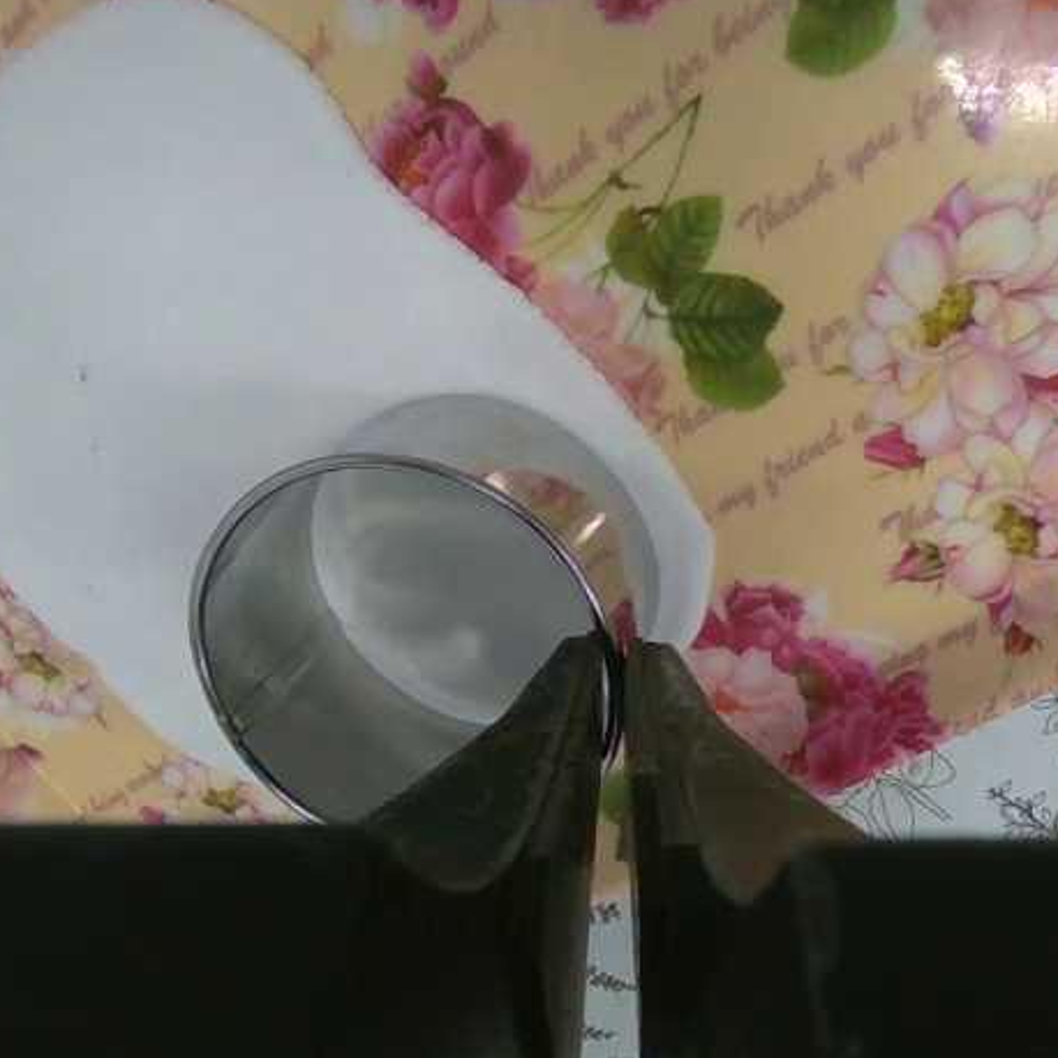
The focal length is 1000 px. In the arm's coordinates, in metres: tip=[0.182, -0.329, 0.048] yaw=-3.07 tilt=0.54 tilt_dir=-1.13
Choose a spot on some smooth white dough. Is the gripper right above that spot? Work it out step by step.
Smooth white dough: at (185, 292)
Where the gripper would land: (647, 596)
Gap right in the image ≈ -0.080 m
Gap up in the image ≈ 0.050 m
Image right, in the arm's axes = (cos(yaw), sin(yaw)) = (cos(-3.07), sin(-3.07)) = (-0.997, -0.072)
Image up, in the arm's axes = (-sin(yaw), cos(yaw)) = (0.072, -0.997)
Move = gap right * image right + gap up * image up = -0.080 * (-0.997, -0.072) + 0.050 * (0.072, -0.997) = (0.083, -0.044) m
Target = tip + move = (0.182, -0.329) + (0.083, -0.044) = (0.265, -0.373) m
Length of the move = sqrt(0.083^2 + (-0.044)^2) = 0.094 m
Lined up (within 0.02 m)? 0.094 >= 0.02, so no
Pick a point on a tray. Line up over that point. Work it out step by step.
Tray: at (1022, 257)
Where the gripper would land: (647, 596)
Gap right in the image ≈ 0.055 m
Gap up in the image ≈ 0.058 m
Image right, in the arm's axes = (cos(yaw), sin(yaw)) = (cos(-3.07), sin(-3.07)) = (-0.997, -0.072)
Image up, in the arm's axes = (-sin(yaw), cos(yaw)) = (0.072, -0.997)
Move = gap right * image right + gap up * image up = 0.055 * (-0.997, -0.072) + 0.058 * (0.072, -0.997) = (-0.051, -0.062) m
Target = tip + move = (0.182, -0.329) + (-0.051, -0.062) = (0.131, -0.391) m
Length of the move = sqrt((-0.051)^2 + (-0.062)^2) = 0.080 m
Lined up before moving (within 0.02 m)? 0.080 >= 0.02, so no
